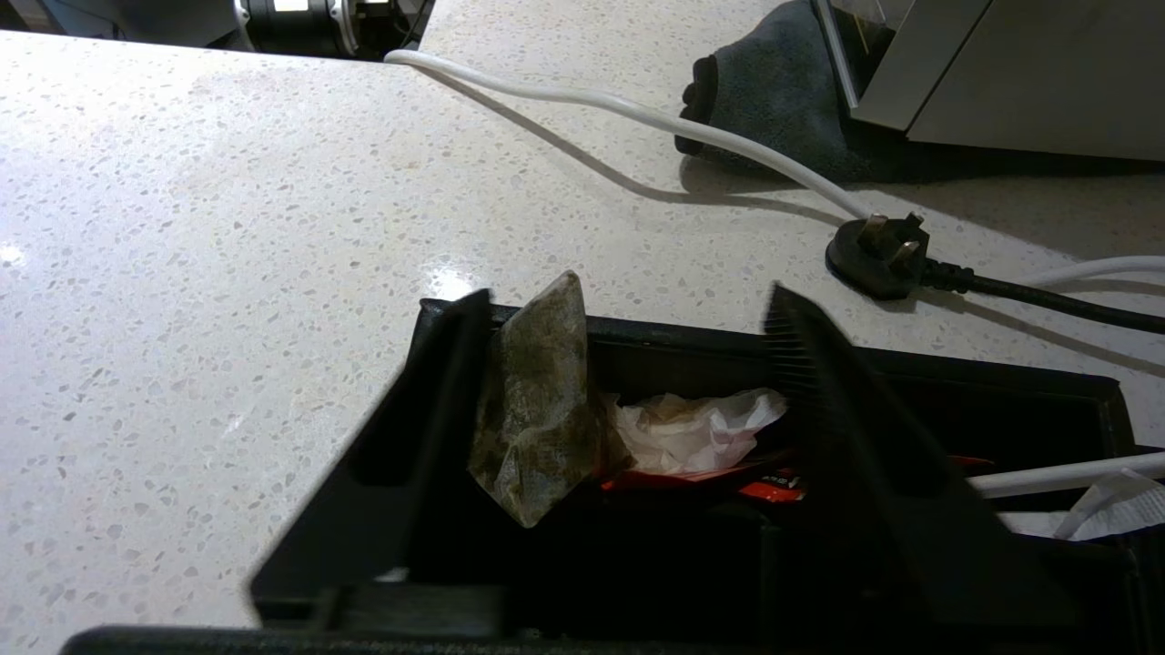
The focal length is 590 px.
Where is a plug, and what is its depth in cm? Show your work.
Location: (876, 253)
Edges: (876, 215), (879, 299)
Size in pixels = √((879 - 876)² + (299 - 215)²) = 84 px
Actual size ≈ 3.6 cm
Depth = focal length × actual size / size in pixels = 590 × 3.6 / 84 = 25.3 cm
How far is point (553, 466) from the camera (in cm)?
11.2
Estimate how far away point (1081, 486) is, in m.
0.124
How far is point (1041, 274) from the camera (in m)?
0.261
